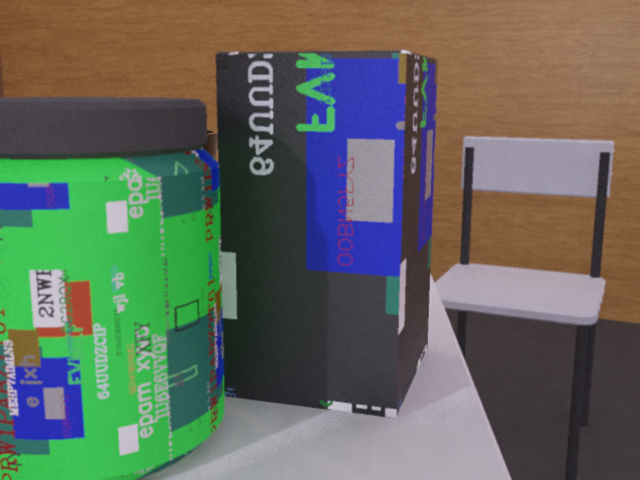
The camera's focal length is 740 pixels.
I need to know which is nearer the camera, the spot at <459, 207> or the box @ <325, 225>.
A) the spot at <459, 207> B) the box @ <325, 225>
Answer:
B) the box @ <325, 225>
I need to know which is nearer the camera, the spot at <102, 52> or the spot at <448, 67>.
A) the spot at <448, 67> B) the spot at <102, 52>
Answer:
A) the spot at <448, 67>
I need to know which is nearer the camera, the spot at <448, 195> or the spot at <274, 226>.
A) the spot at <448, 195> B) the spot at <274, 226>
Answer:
B) the spot at <274, 226>
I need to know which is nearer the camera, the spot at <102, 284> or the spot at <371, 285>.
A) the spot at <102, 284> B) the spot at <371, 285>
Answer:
A) the spot at <102, 284>
